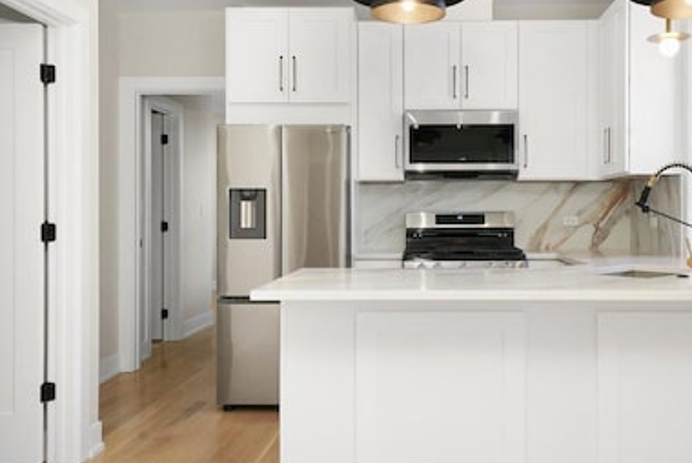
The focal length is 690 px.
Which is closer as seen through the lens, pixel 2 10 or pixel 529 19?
pixel 2 10

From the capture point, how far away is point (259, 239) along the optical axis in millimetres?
4069

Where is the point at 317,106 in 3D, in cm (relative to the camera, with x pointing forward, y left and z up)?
(424, 16, 76)

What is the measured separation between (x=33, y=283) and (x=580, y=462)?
2.43 metres

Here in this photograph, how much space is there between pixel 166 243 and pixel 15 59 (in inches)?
124

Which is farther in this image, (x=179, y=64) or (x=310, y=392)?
(x=179, y=64)

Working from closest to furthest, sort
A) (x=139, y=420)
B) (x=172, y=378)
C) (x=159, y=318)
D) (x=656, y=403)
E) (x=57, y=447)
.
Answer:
(x=656, y=403) → (x=57, y=447) → (x=139, y=420) → (x=172, y=378) → (x=159, y=318)

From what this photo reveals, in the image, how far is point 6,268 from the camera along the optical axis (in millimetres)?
3214

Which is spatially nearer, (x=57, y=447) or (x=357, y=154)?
(x=57, y=447)

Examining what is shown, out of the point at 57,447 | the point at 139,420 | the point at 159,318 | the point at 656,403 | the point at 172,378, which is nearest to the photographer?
the point at 656,403

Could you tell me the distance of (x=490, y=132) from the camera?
4.13 meters

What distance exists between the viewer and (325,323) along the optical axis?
231 centimetres

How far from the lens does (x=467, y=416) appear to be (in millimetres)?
2265

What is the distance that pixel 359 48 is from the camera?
4.26m

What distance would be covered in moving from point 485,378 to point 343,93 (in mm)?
2416

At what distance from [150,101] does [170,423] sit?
9.13ft

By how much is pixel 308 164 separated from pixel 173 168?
8.54ft

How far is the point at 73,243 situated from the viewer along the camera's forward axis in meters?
3.23

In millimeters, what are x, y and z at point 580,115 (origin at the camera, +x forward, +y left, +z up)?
(4139, -1458, 720)

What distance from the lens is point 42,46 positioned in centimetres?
320

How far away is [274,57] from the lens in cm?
422

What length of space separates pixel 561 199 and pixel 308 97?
181 centimetres

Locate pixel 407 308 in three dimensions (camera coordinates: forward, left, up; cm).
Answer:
(228, -21, -26)
